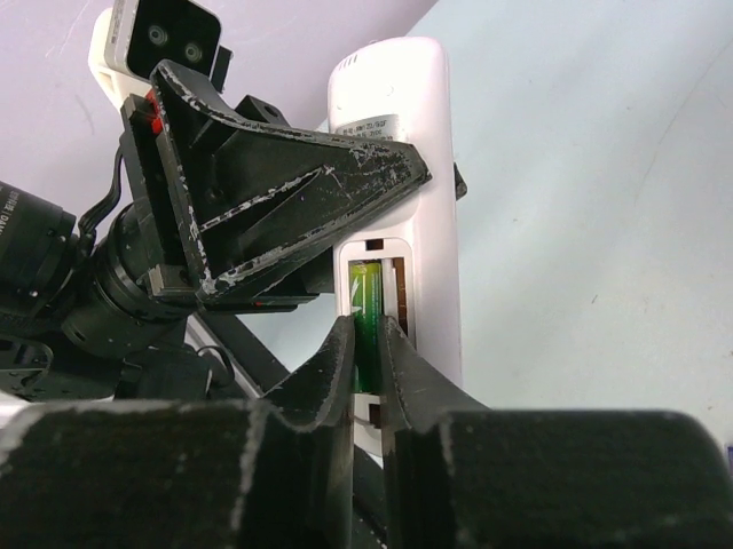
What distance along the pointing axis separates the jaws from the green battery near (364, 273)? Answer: Approximately 1.1 centimeters.
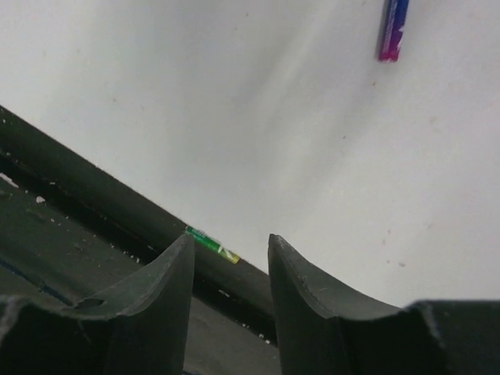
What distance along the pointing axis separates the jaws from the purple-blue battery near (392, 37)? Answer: Approximately 10.4 centimeters.
